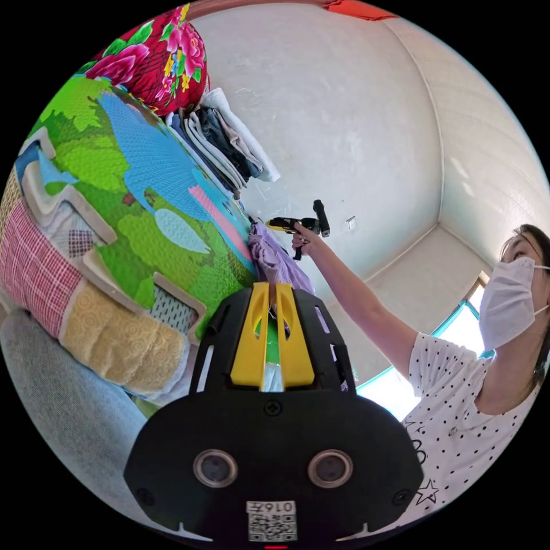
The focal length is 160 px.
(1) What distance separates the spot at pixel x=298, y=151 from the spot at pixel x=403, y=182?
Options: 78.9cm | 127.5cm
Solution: 127.5cm
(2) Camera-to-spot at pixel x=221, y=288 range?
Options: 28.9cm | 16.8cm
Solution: 16.8cm
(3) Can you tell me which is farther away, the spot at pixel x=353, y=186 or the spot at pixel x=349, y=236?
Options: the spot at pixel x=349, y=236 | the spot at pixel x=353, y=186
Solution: the spot at pixel x=349, y=236
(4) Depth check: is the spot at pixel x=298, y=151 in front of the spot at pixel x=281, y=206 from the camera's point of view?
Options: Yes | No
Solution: Yes
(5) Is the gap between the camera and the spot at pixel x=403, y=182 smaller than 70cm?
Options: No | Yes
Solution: No
